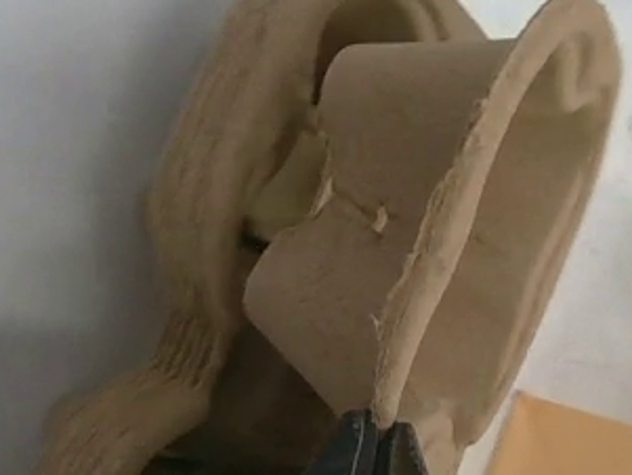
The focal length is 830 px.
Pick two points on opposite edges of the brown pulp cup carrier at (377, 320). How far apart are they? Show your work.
Real size: about 10.0 cm
Opposite edges: (148, 222), (513, 379)
Apparent size = sqrt((513 - 148)^2 + (379 - 222)^2) = 397 px
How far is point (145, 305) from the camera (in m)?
0.23
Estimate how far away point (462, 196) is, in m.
0.15
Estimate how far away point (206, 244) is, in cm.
19.7
